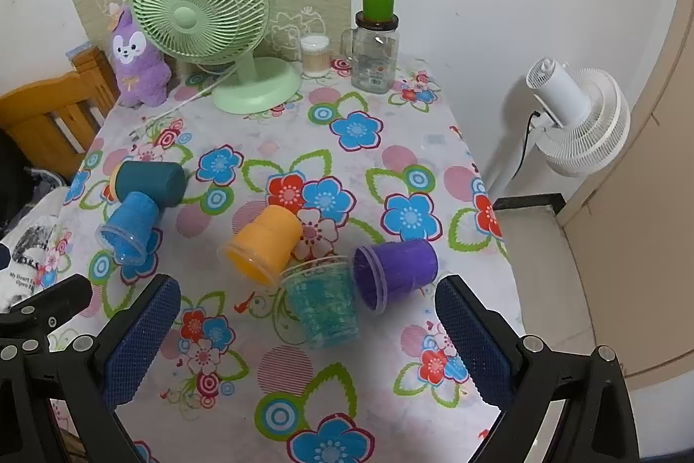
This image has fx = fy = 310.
**Question:** One person says the orange cup at (261, 248) is left of the purple cup at (388, 270) in the camera view; another says right. Which word did the mistaken person use: left or right?
**Answer:** right

**Question:** When the purple cup at (388, 270) and the orange cup at (261, 248) are slid together sideways, which edge of the purple cup at (388, 270) makes contact, left or right?
**Answer:** left

**Question:** Which side of the frame should the arm head for if it wants to avoid the blue cup at (125, 232): left or right?
**Answer:** right

